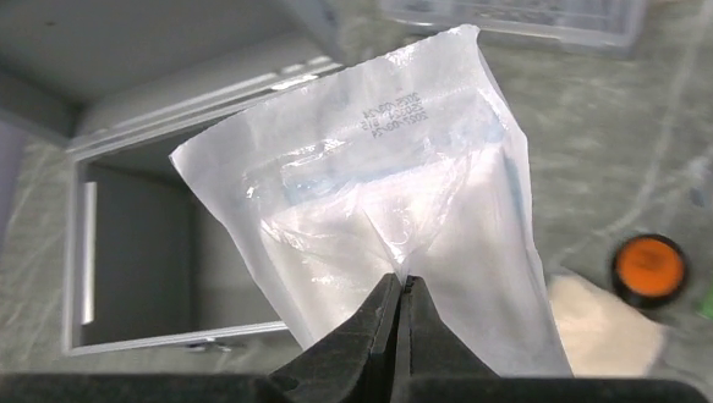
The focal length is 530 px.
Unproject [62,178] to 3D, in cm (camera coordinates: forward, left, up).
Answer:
(65.7, 33.6, 2.5)

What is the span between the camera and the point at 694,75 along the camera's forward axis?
13.77 inches

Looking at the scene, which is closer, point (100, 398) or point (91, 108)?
point (100, 398)

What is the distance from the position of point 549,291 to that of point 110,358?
447 millimetres

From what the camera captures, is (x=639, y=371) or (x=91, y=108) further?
(x=91, y=108)

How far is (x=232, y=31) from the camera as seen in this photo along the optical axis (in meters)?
0.373

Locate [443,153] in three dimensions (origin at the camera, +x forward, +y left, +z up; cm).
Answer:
(15.4, -2.6, 1.4)

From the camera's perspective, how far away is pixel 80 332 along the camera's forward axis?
42.4 centimetres

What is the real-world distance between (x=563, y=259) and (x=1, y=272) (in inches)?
25.48

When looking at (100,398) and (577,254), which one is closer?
(100,398)

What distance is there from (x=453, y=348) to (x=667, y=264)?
217 mm

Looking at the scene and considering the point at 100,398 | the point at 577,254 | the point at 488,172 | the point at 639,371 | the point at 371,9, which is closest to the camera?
the point at 100,398

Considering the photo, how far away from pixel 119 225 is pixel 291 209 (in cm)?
35.9

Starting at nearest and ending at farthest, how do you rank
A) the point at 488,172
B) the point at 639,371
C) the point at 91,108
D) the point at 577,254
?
the point at 488,172, the point at 639,371, the point at 577,254, the point at 91,108

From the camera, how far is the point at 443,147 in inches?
6.06

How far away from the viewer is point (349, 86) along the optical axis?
6.26 inches

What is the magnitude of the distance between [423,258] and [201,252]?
41.4 cm

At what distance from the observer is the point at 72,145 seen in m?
0.454

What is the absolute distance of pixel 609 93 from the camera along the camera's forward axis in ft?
1.233

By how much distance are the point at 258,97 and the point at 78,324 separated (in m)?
0.223

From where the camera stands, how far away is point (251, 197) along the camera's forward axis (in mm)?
163

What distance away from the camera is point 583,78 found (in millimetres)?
388

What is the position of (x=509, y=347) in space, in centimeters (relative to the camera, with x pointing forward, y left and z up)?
(15.8, -4.7, -4.5)
